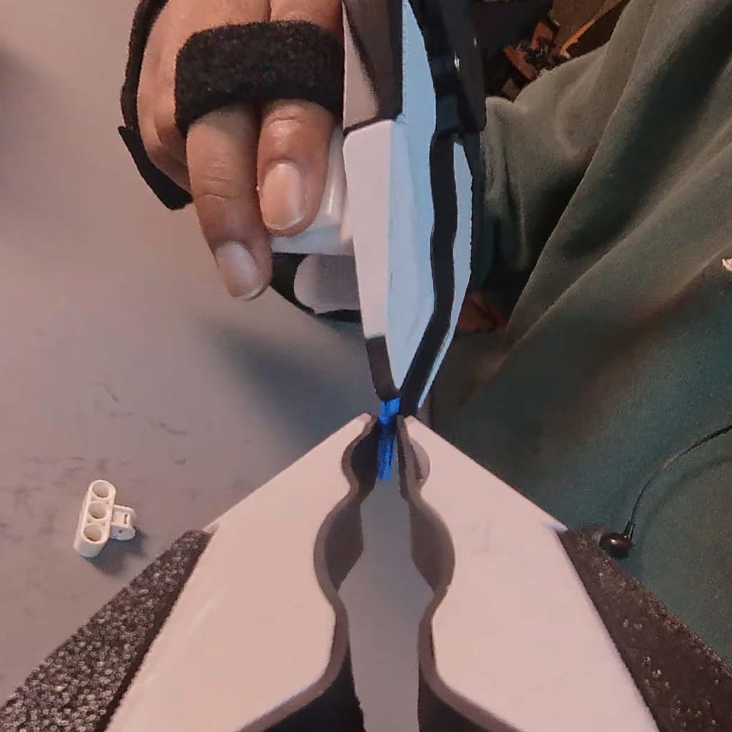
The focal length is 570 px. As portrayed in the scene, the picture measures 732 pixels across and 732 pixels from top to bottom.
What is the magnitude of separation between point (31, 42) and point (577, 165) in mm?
319

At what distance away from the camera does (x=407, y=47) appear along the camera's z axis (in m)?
0.165

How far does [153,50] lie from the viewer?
20.9 centimetres

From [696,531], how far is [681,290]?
0.112 metres

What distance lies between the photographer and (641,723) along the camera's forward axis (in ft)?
0.189

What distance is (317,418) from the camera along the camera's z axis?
28.2cm

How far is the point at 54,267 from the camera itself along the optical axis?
0.825ft

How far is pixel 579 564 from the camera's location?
0.084m

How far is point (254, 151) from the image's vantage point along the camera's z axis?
17.1 cm

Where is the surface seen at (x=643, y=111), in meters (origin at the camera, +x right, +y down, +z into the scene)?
(0.153, -0.131, 0.340)

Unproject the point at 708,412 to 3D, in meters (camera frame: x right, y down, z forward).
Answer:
(0.149, 0.023, 0.239)

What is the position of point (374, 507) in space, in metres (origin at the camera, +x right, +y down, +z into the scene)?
(0.005, 0.069, 0.260)

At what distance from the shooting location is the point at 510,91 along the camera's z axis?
11.217 feet

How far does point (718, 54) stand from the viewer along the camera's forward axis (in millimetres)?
334
